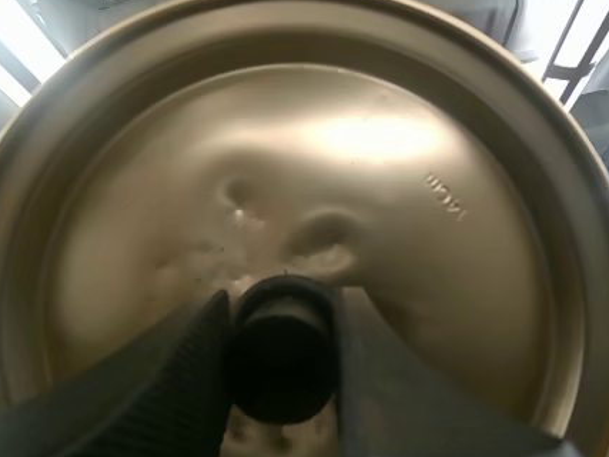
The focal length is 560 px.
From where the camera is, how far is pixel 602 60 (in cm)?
242.9

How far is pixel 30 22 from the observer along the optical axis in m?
1.48

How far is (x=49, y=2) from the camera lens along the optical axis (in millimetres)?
2391

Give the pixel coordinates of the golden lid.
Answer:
(380, 173)

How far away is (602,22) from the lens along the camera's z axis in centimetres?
174.9

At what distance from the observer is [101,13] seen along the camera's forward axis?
2.48 metres
